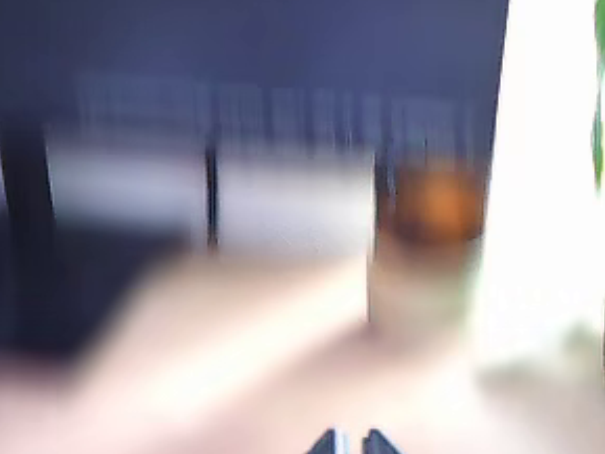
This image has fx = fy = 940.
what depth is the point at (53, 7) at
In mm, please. I'd estimate 414 millimeters.
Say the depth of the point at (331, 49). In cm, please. It's 40.6 centimeters away.
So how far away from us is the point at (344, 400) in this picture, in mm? It's about 446 millimeters away.
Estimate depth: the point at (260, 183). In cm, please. The camera is 57.1 centimeters from the point at (260, 183).
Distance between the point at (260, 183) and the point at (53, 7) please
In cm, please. Looks like 19.0 centimeters.
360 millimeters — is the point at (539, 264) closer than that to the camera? no
